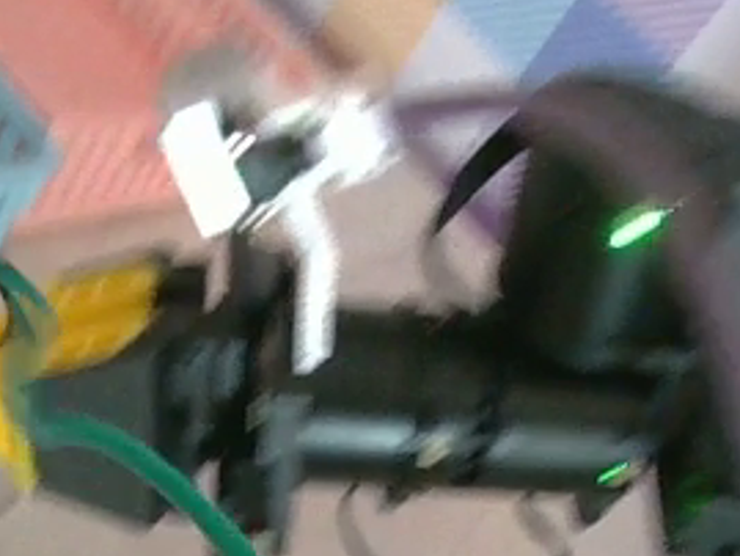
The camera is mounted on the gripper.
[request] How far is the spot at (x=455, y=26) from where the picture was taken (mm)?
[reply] 886 mm
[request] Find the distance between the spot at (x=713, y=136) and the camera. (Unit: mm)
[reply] 283 mm
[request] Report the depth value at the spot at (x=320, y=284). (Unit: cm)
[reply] 29.0 cm
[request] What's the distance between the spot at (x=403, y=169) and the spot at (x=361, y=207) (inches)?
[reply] 3.3 in
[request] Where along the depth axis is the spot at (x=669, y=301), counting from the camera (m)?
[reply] 0.281 m
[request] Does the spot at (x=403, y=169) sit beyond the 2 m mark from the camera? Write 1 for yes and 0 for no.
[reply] 0
